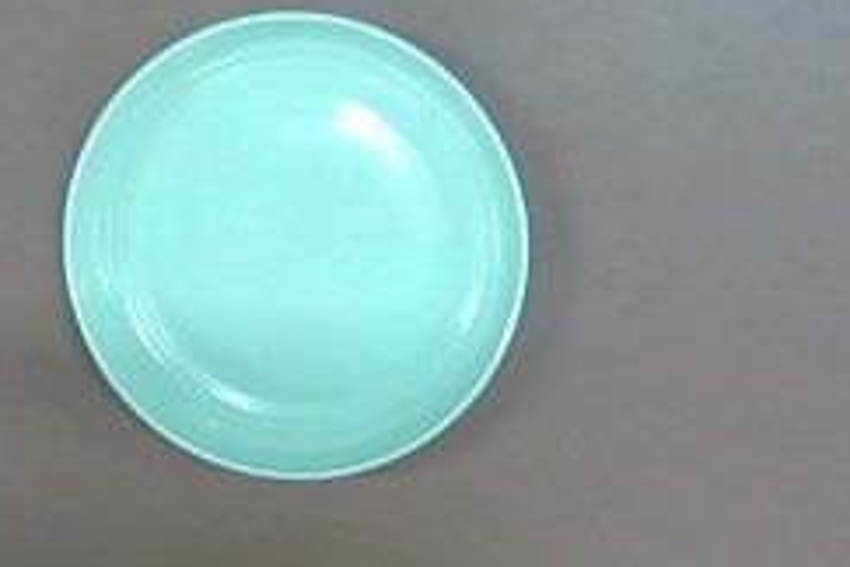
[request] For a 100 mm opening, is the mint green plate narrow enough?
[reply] no
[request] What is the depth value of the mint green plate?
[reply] 595 mm
